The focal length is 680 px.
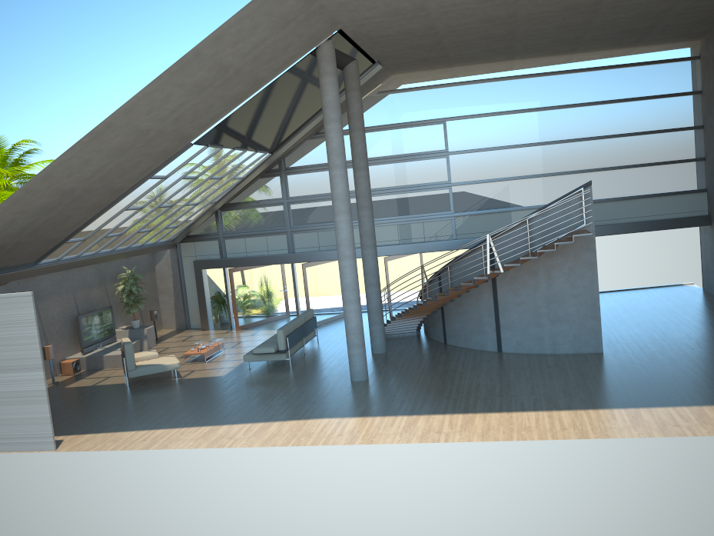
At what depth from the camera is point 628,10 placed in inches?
562

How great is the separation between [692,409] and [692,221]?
33.3 feet

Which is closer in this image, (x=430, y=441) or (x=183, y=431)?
(x=430, y=441)

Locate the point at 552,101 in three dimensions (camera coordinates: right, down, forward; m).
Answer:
(5.54, -4.73, 19.20)

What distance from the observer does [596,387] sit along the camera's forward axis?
12085 millimetres

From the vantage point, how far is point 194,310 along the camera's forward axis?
887 inches

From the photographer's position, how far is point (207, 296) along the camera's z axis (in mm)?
22007

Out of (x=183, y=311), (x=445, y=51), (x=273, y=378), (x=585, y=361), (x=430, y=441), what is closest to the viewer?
(x=430, y=441)

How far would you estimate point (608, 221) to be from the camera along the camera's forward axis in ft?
63.8

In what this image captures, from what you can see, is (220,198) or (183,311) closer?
(220,198)

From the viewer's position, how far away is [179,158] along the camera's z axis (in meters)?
14.7

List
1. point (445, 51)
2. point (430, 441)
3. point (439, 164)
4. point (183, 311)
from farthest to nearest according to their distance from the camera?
1. point (183, 311)
2. point (439, 164)
3. point (445, 51)
4. point (430, 441)

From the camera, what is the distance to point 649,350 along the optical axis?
14178 millimetres

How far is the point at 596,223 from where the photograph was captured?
19472mm

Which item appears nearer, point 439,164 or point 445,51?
point 445,51

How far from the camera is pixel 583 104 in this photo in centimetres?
1907

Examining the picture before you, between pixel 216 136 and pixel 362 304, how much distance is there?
1033cm

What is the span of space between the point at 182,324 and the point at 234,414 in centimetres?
1062

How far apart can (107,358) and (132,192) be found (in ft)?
17.2

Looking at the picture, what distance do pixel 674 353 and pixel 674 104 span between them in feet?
28.4

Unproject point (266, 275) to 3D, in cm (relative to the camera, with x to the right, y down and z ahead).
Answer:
(-296, 25, 2229)

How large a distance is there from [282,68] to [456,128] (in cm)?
735

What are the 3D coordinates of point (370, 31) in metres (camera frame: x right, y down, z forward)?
(0.28, -4.85, 13.90)
